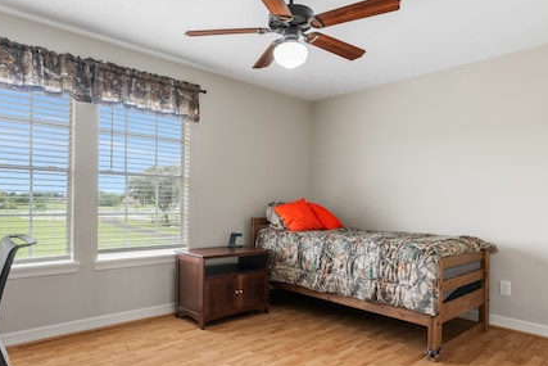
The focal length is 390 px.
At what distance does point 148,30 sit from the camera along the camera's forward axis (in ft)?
10.3

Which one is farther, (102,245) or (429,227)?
(429,227)

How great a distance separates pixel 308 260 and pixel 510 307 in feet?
6.08

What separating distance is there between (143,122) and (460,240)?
2983 millimetres

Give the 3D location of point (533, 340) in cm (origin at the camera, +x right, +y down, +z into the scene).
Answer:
(214, 131, 326)

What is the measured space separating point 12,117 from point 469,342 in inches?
158

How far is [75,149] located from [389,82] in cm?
332

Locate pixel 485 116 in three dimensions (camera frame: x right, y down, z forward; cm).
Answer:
(197, -62, 378)

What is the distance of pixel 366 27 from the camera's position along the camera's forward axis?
3073mm

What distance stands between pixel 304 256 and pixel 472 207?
1680 mm

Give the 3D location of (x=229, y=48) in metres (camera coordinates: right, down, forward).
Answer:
(-0.40, -1.18, 3.46)

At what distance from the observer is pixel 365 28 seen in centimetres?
309

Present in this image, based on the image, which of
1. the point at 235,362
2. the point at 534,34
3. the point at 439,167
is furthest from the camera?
the point at 439,167

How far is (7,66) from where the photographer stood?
2723 mm

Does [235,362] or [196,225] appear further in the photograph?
[196,225]

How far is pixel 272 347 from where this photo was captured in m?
2.95

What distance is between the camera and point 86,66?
315 cm

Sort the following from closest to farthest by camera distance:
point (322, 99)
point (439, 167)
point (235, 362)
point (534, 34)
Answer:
point (235, 362) < point (534, 34) < point (439, 167) < point (322, 99)

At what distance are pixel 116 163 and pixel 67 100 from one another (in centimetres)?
64

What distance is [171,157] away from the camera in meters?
3.81

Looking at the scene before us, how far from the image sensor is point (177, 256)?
3.65 metres

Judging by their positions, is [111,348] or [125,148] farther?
[125,148]

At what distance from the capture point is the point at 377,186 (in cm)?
455
